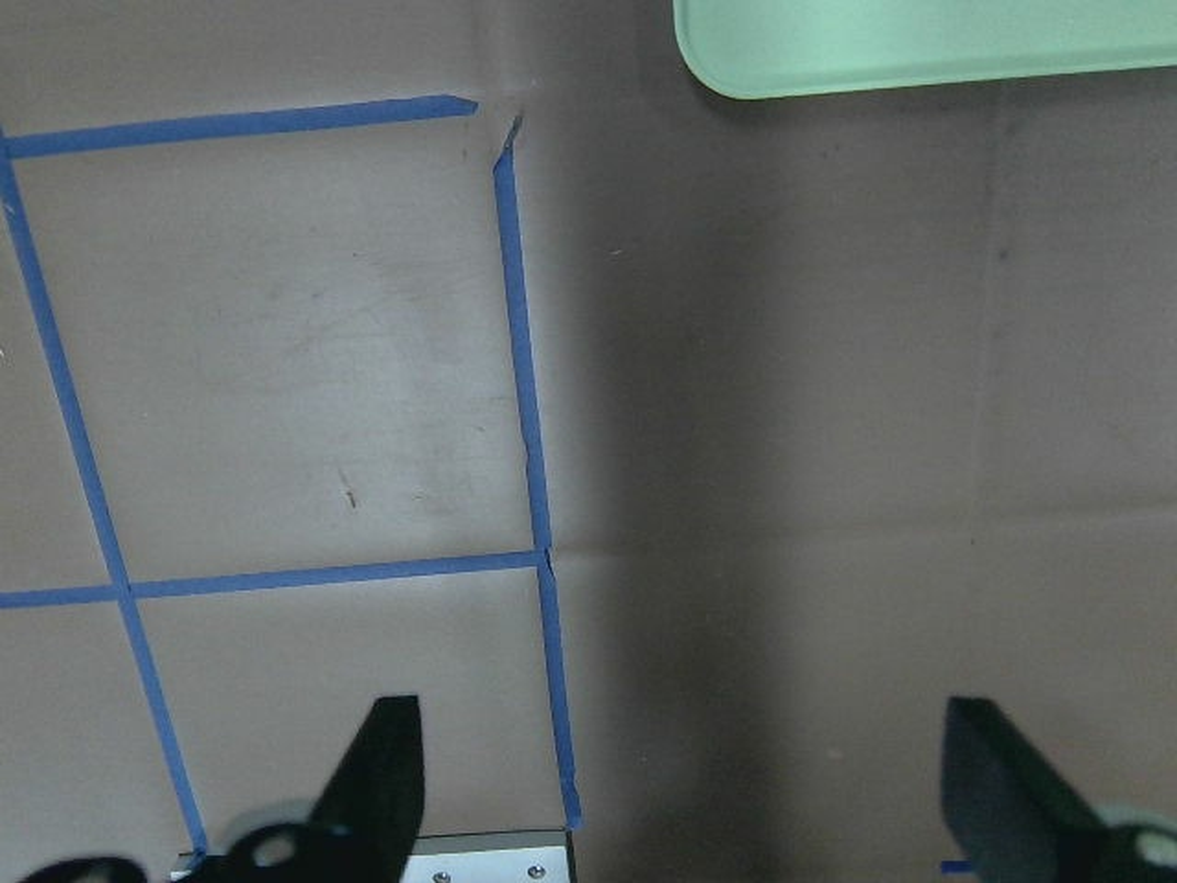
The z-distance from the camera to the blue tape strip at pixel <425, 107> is 16 inches.
